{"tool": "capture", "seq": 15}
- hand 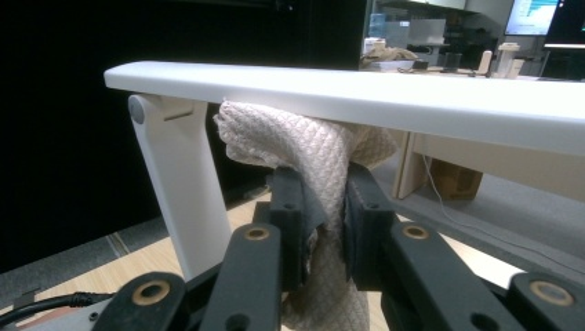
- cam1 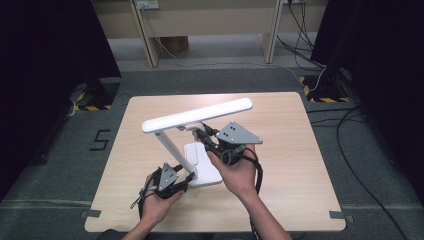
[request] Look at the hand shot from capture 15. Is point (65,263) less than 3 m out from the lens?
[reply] yep
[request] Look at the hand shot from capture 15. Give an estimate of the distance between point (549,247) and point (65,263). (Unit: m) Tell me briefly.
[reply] They're about 2.34 m apart.
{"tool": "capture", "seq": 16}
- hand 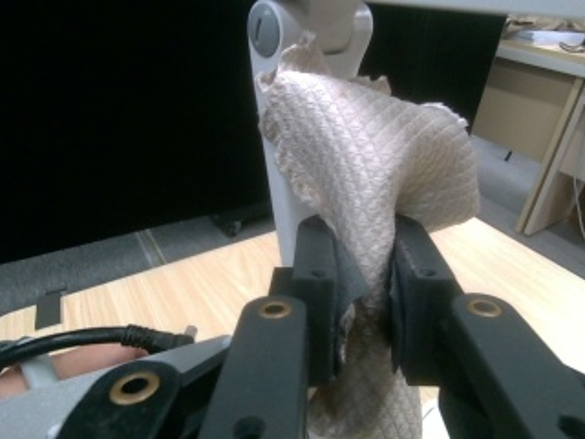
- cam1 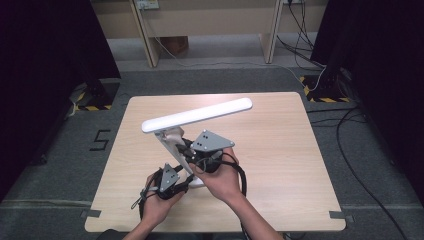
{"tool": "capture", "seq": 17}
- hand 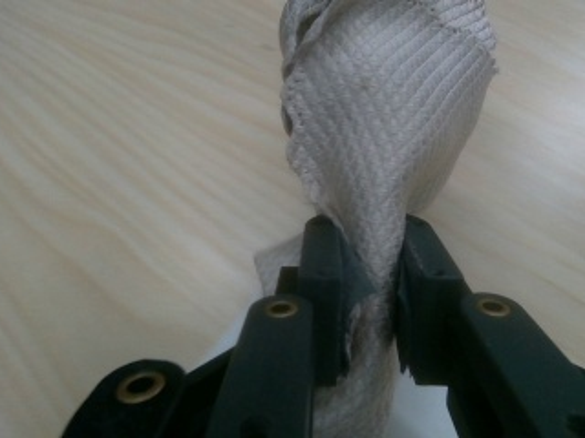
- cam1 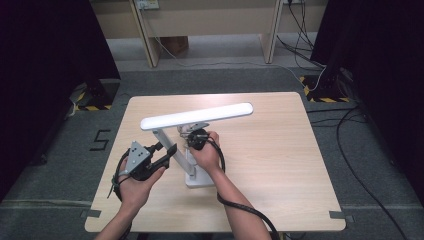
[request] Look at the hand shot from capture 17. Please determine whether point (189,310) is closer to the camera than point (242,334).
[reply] nope
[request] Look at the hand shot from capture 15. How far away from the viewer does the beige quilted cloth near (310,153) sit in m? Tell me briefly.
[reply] Close to 0.09 m.
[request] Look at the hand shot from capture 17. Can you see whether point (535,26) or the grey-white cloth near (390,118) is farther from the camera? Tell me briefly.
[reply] Point (535,26) is the farther one.
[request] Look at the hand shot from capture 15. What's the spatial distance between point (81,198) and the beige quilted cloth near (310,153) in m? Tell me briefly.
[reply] Somewhere around 1.35 m.
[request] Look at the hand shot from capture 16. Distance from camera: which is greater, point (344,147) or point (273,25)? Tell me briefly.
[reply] Point (273,25) is deeper.
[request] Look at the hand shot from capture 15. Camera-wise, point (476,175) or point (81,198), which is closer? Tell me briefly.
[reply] Point (81,198), I think.
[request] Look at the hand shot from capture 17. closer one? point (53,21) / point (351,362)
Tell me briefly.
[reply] Point (351,362) is in front.
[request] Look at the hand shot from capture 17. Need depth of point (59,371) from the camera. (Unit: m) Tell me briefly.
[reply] I'd say 0.14 m.
